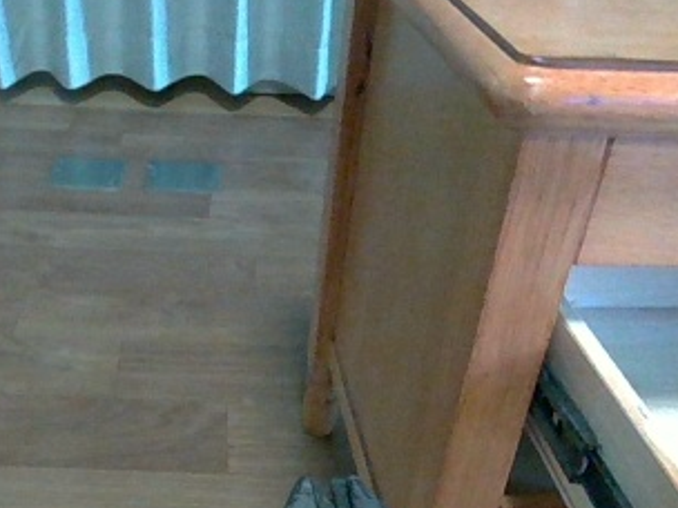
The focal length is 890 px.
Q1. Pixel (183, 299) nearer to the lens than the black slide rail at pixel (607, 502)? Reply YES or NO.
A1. NO

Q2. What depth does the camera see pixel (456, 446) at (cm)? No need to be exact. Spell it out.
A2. forty-seven centimetres

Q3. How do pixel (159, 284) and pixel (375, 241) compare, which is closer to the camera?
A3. pixel (375, 241)

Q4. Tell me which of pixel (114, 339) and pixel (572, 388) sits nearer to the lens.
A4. pixel (572, 388)

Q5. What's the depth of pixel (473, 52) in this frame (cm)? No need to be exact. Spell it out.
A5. thirty-nine centimetres

